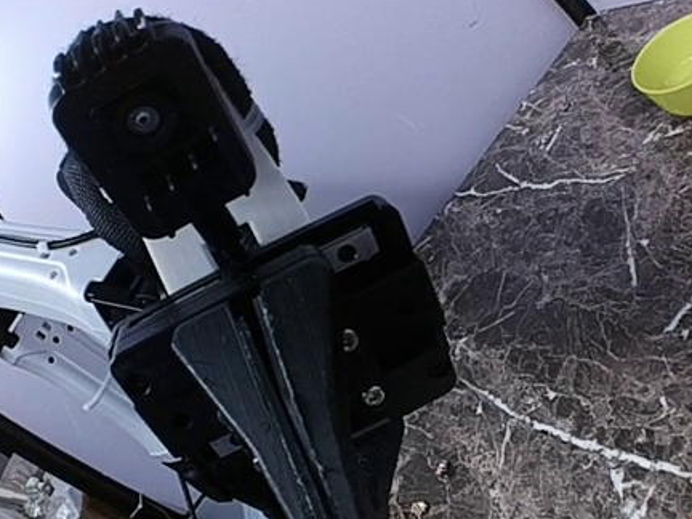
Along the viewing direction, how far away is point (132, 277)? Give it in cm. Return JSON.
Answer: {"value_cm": 28.2}
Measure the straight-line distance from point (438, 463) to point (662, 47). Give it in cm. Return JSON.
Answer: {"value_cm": 43.0}
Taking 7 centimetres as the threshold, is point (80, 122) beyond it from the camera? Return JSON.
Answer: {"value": true}
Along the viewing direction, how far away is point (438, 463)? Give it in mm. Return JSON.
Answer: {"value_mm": 421}
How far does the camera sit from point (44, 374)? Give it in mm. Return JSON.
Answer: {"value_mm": 416}
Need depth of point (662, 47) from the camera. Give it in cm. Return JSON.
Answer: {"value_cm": 43.2}
